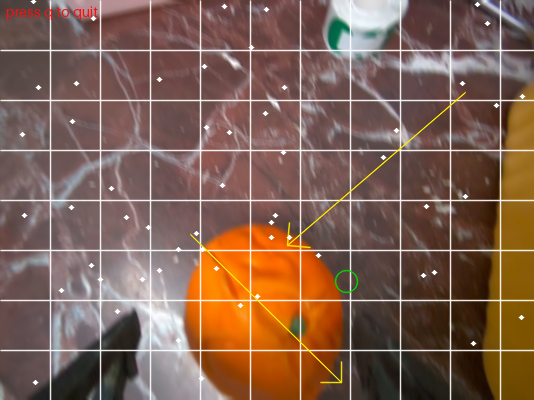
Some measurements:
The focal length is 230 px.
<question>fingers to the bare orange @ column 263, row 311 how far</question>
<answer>1.7 cm</answer>
